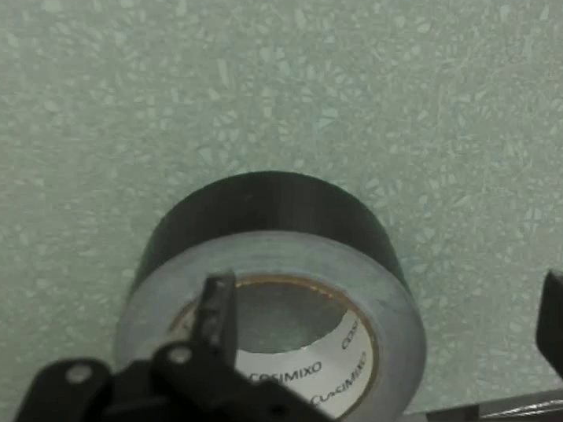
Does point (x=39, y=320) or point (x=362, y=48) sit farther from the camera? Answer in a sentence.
Of the pair point (x=39, y=320) and point (x=362, y=48), the one farther out is point (x=39, y=320).

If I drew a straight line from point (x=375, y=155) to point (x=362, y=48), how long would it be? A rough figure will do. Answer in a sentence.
distance from point (x=375, y=155) to point (x=362, y=48) is roughly 0.04 meters

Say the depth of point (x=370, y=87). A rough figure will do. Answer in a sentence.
The camera sees point (x=370, y=87) at a depth of 0.22 meters.

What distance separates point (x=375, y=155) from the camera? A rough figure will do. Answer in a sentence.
Point (x=375, y=155) has a depth from the camera of 0.23 meters.

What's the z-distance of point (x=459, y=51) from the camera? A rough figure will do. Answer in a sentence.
The distance between the lens and point (x=459, y=51) is 0.22 meters.

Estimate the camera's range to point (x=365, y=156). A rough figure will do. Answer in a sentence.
The range from the camera to point (x=365, y=156) is 0.23 meters.

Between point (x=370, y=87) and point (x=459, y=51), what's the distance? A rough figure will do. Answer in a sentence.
The distance separating point (x=370, y=87) and point (x=459, y=51) is roughly 0.03 meters.

